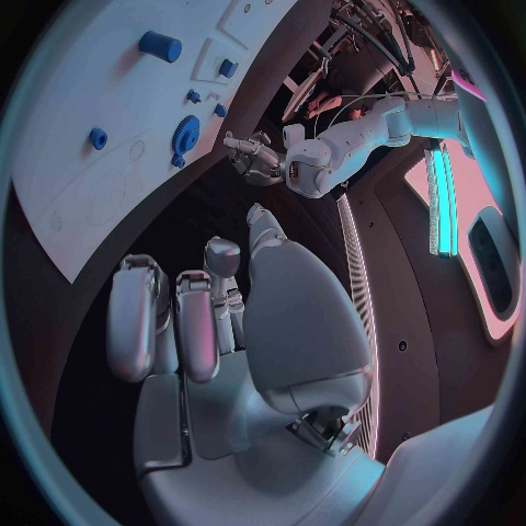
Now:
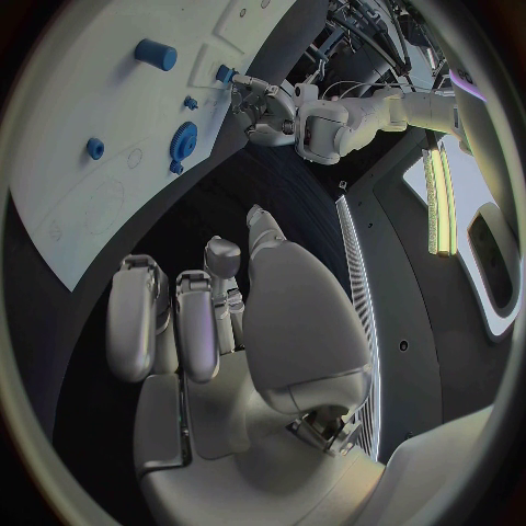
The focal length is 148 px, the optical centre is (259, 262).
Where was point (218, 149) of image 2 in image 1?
[220, 144]
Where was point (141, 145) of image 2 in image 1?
[144, 137]
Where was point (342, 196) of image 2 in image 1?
[343, 195]
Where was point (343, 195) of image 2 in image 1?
[344, 194]
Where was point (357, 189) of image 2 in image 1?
[359, 187]
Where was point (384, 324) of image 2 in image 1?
[383, 325]
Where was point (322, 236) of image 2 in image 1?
[323, 234]
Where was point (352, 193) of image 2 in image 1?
[353, 192]
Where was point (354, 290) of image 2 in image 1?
[354, 290]
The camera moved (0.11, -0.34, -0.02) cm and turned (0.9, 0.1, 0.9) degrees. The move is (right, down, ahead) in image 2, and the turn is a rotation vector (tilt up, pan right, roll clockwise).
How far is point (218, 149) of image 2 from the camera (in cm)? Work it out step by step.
In image 1: (220, 144)
Lens distortion: too large to triangulate
Depth ≈ 42.4 cm
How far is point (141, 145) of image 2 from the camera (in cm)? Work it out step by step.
In image 1: (144, 137)
Lens distortion: too large to triangulate
Depth ≈ 13.2 cm
